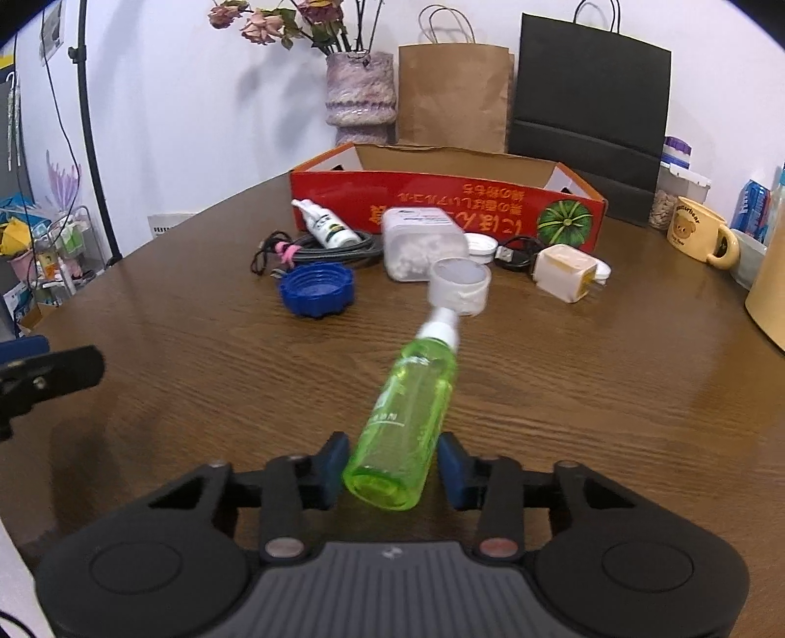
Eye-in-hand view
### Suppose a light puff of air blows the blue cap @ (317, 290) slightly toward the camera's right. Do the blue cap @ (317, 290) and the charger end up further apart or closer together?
Closer together.

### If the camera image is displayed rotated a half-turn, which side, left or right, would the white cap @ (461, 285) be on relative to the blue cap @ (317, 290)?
Left.

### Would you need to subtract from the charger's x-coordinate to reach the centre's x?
Yes.

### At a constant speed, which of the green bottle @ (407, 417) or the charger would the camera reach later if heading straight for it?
The charger.

